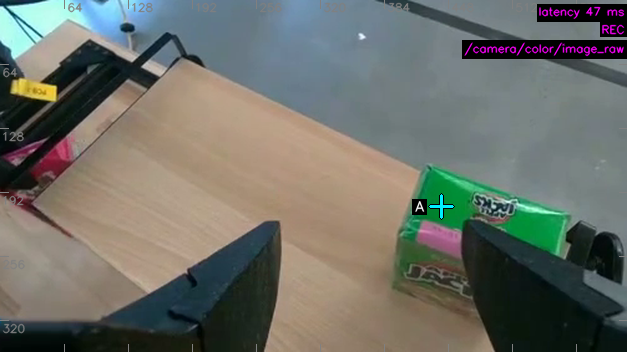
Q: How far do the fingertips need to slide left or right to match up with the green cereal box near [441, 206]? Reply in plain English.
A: About 3.7 cm to the right.
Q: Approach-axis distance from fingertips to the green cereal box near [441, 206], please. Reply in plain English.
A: About 7.7 cm, forward only.
